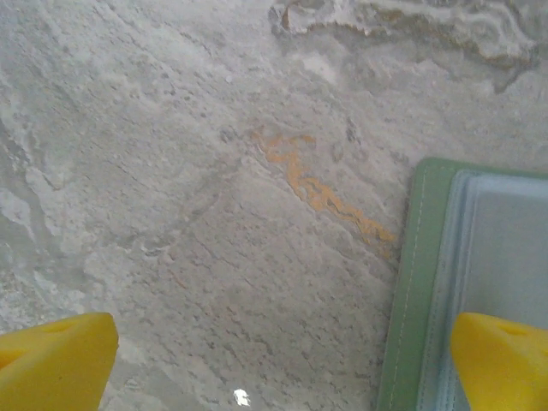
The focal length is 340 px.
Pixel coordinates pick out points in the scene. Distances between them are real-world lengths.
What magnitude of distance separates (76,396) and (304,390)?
7.6 centimetres

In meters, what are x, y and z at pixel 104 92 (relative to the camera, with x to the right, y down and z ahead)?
(-0.085, -0.056, 0.164)

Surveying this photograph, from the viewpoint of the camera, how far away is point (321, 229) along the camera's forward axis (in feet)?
0.428

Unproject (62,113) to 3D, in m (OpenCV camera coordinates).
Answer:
(-0.109, -0.047, 0.168)

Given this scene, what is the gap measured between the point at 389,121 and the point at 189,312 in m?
0.111

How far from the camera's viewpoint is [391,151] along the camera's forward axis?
5.08 inches

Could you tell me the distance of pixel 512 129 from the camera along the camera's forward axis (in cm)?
12.1

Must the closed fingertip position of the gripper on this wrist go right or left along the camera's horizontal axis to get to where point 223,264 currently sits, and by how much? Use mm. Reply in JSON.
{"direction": "left", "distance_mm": 23}

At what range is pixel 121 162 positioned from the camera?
0.510 feet

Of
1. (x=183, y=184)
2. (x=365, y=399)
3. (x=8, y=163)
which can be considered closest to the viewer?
(x=365, y=399)

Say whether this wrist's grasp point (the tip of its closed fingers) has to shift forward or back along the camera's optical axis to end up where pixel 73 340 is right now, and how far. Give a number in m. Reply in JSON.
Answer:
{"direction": "back", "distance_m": 0.017}

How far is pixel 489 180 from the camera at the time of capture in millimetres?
120

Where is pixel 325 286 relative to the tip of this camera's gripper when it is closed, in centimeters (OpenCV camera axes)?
(1.7, -0.5, 3.4)

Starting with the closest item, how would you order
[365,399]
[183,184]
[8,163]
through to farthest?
[365,399]
[183,184]
[8,163]

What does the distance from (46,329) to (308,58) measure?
131 millimetres

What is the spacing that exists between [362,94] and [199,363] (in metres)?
0.126

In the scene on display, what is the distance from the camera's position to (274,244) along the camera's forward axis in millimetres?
134

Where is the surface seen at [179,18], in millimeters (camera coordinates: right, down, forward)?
(-48, -91, 161)

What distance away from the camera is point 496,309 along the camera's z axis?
11.3cm

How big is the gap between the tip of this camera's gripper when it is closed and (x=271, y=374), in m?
0.044

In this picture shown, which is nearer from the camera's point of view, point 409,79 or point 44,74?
point 409,79

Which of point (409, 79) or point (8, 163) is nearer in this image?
point (409, 79)

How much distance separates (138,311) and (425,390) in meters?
0.115

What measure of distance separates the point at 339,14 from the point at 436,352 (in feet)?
0.453

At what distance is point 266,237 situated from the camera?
13.5 cm

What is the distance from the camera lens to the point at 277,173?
13.8 centimetres

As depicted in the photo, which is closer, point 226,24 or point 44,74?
point 226,24
